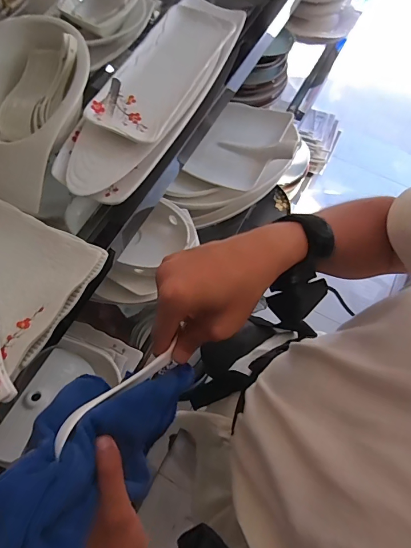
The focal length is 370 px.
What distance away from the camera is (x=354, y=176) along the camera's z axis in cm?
175.8

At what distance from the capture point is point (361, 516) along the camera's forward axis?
0.701 feet

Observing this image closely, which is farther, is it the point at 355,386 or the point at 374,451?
the point at 355,386

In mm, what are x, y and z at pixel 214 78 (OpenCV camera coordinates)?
(11, -312, 595)

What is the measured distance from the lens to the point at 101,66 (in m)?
0.664

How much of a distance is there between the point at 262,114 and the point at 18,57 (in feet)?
1.908

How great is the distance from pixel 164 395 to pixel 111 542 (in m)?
0.104

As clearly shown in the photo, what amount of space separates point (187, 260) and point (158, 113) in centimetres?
34.6

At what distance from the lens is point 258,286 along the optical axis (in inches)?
11.09

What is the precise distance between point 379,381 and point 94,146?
0.457 metres

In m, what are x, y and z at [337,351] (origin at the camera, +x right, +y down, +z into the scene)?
(0.113, 0.068, 0.321)

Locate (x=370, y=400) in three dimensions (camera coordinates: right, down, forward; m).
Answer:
(0.112, 0.088, 0.255)

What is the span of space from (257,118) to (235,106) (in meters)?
0.062

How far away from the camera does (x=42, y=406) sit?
618mm

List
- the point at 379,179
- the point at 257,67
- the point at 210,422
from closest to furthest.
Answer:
1. the point at 210,422
2. the point at 257,67
3. the point at 379,179

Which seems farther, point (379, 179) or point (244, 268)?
point (379, 179)

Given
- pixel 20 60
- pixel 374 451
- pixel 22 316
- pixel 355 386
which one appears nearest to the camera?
pixel 374 451

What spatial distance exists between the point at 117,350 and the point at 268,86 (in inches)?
32.92

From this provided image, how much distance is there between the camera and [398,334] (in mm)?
260

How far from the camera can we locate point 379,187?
1.775 meters

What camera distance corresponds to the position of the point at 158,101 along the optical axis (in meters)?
0.556

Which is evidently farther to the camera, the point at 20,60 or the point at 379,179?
the point at 379,179

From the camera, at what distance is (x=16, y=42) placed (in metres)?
0.532
